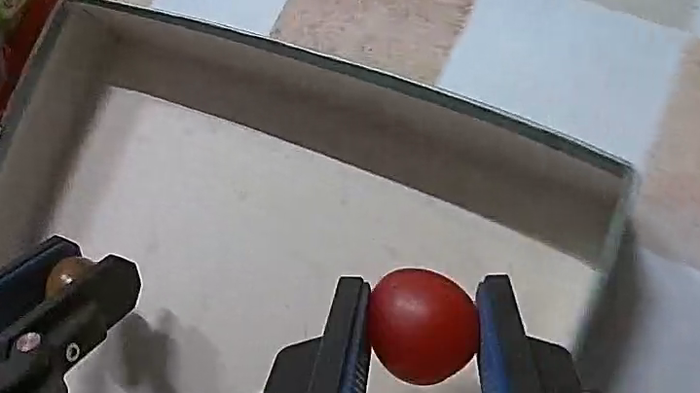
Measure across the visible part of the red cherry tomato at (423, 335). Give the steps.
Real span ~ 2.3 cm
Edges: (423, 268), (423, 385)
Span in the image = 385 - 268 = 117 px
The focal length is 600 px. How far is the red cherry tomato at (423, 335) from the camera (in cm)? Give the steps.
Depth = focal length * real span / span in the image = 600 * 2.3 / 117 = 11.8 cm
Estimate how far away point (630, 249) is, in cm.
15.2
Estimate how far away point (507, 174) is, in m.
0.16
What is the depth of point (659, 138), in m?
0.16
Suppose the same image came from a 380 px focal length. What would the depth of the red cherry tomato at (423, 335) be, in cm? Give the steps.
Depth = focal length * real span / span in the image = 380 * 2.3 / 117 = 7.5 cm
